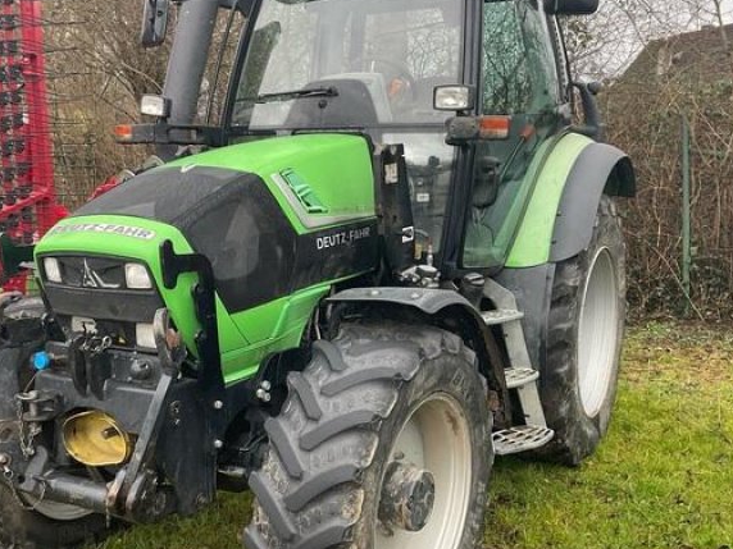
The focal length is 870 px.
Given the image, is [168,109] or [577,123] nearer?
[168,109]

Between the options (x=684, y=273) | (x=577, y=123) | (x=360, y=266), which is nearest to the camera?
(x=360, y=266)

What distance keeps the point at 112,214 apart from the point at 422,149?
1.34 meters

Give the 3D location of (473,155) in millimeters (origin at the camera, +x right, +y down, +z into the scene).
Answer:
(434, -483, 3576)

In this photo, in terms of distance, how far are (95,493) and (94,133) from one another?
5.98 meters

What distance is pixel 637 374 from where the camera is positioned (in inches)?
239

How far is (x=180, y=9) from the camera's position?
4027 mm

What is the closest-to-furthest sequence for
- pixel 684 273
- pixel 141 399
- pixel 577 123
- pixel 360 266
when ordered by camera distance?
pixel 141 399
pixel 360 266
pixel 577 123
pixel 684 273

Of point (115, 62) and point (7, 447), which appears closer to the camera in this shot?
point (7, 447)

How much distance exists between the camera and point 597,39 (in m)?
10.1

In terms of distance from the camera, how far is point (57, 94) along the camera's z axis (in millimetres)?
7001

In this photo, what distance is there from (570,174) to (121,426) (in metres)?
2.47

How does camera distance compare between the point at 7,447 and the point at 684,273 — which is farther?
the point at 684,273

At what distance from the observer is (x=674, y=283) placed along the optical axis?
25.1 feet

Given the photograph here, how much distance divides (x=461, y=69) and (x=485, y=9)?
34 cm

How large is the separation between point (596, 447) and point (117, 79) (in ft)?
19.8

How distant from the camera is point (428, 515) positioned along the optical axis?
2864mm

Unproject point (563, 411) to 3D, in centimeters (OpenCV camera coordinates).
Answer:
(89, 62, 398)

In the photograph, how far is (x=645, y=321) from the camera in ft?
24.8

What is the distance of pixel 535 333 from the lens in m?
3.82

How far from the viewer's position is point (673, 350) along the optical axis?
22.2 ft

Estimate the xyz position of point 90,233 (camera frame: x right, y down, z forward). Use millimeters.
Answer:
(-857, -127, 2692)

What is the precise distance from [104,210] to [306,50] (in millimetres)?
1389
